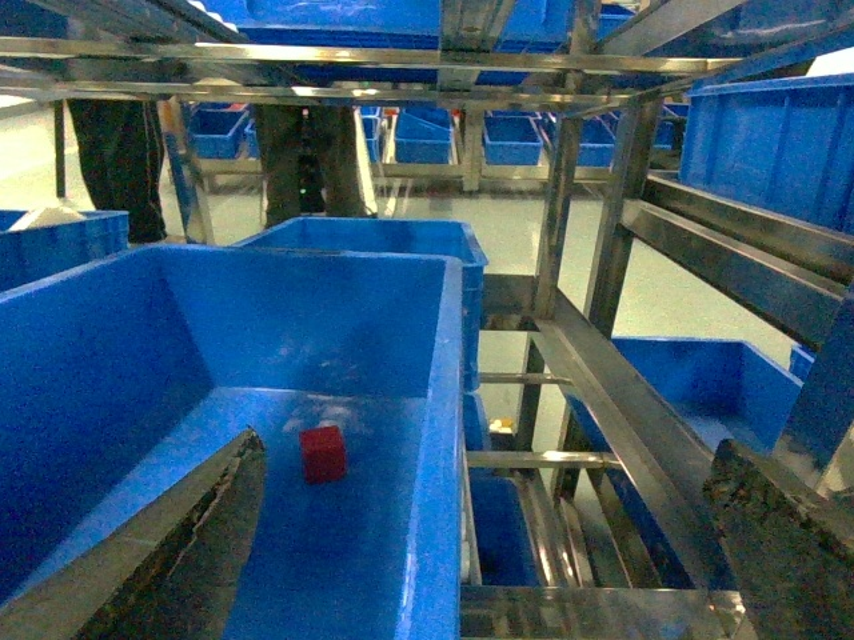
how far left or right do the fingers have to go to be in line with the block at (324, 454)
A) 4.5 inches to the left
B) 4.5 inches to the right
A
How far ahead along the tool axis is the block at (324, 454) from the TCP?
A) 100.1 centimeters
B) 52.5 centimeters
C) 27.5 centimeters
C
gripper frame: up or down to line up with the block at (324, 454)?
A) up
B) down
B
